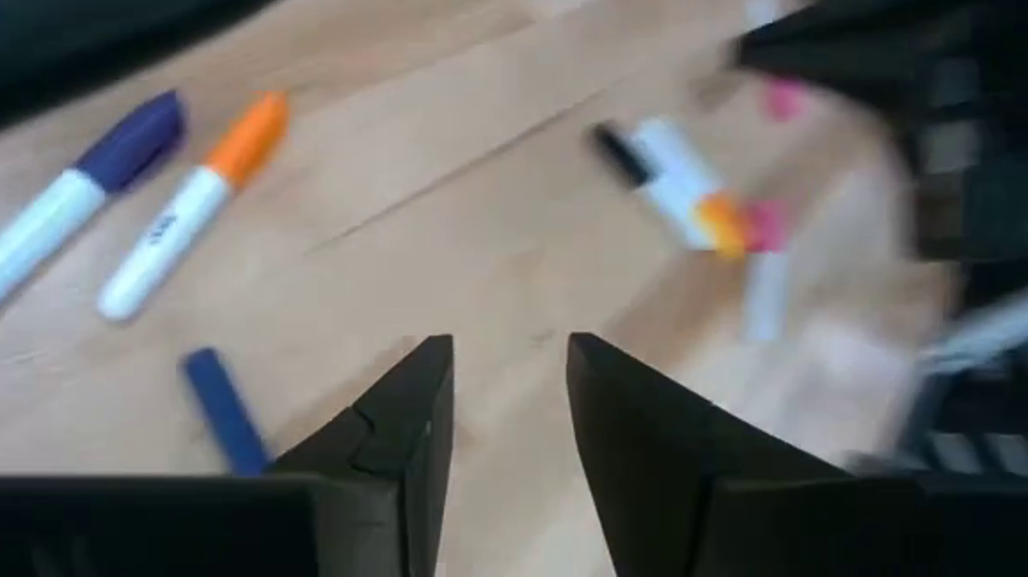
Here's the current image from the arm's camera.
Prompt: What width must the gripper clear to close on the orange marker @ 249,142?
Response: About 0.5 inches.

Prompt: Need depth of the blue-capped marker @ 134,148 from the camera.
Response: About 6.5 inches.

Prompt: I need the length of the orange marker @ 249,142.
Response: About 3.4 inches.

